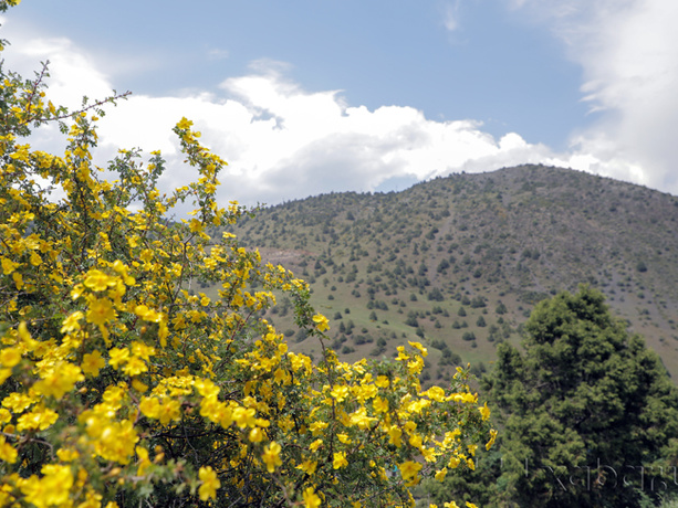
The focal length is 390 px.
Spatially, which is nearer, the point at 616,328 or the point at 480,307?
the point at 616,328

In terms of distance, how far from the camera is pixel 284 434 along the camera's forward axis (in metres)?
3.10

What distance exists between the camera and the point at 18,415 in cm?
260

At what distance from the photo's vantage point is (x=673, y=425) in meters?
12.7

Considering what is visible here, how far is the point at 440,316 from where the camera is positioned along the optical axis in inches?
2603

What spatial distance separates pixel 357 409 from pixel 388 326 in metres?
55.8

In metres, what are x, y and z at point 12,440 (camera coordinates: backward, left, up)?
(-2.00, 1.75, -1.00)

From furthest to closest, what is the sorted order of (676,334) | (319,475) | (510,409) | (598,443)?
(676,334), (510,409), (598,443), (319,475)

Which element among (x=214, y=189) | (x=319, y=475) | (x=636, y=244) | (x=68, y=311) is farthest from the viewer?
(x=636, y=244)

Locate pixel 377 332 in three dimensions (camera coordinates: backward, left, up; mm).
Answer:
(-53975, -5324, -11027)

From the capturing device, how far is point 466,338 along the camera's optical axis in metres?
58.4

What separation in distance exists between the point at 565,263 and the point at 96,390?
89.2 m

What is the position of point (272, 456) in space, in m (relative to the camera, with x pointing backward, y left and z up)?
(-2.00, 0.35, -1.06)

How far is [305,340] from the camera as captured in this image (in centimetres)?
5086

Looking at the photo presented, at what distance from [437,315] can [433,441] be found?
65744 millimetres

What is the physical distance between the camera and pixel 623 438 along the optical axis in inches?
527

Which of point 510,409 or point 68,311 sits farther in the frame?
point 510,409

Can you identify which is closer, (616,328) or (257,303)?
(257,303)

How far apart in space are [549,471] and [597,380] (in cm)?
357

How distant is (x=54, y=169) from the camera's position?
3.77 m

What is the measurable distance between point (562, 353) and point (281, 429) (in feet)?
46.6

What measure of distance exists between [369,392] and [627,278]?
89.8 m

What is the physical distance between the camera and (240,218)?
14.9 feet
